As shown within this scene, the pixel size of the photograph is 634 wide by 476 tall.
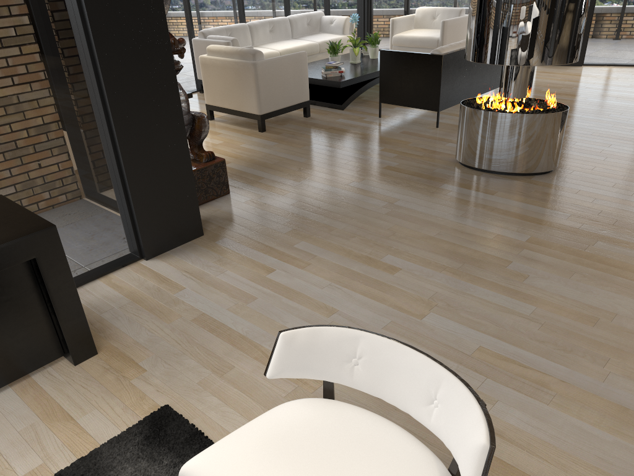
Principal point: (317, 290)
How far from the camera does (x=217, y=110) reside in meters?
6.58

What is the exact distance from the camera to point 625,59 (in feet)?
27.3

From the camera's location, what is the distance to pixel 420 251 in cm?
365

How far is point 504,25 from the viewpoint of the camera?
13.7 ft

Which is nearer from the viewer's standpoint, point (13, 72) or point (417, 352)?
point (417, 352)

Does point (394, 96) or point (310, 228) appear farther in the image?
point (394, 96)

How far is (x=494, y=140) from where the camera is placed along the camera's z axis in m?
4.62

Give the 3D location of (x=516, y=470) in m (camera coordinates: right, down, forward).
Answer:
(0.77, 0.70, 2.11)

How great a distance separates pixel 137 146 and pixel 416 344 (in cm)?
208

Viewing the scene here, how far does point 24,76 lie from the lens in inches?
113

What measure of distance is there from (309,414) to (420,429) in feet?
2.33

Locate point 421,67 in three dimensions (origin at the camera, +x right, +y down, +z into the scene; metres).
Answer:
(1.12, -2.38, 5.86)

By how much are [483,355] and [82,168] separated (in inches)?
99.5

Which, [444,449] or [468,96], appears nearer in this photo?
[444,449]

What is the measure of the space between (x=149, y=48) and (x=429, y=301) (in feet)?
7.27

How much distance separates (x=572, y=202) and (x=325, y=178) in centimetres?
203

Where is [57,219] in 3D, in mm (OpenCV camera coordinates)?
(-1548, -426, 3266)

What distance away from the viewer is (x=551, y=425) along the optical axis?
7.53 feet

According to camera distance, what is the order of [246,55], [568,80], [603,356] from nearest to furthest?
[603,356]
[246,55]
[568,80]

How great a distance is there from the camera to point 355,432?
1.73 meters

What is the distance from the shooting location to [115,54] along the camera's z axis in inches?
122

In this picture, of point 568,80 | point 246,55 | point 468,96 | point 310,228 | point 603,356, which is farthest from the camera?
point 568,80

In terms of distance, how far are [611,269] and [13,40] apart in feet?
11.7
